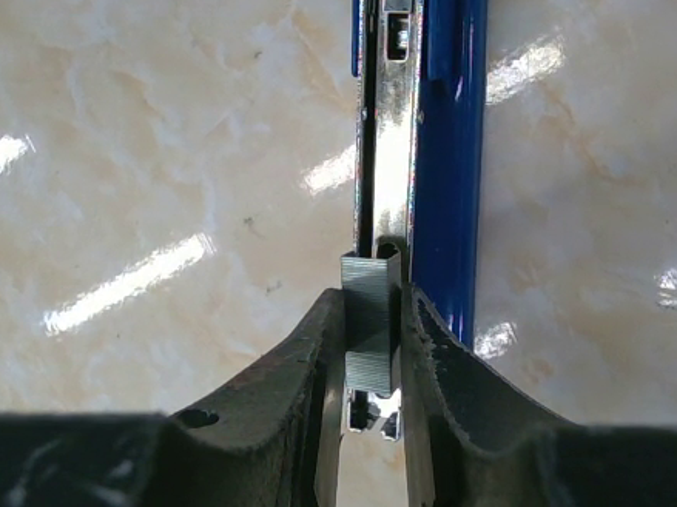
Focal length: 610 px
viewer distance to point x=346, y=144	18.1 cm
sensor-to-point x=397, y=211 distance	14.3 cm
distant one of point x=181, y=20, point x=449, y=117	point x=181, y=20
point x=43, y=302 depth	25.5 cm
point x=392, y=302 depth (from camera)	14.2 cm
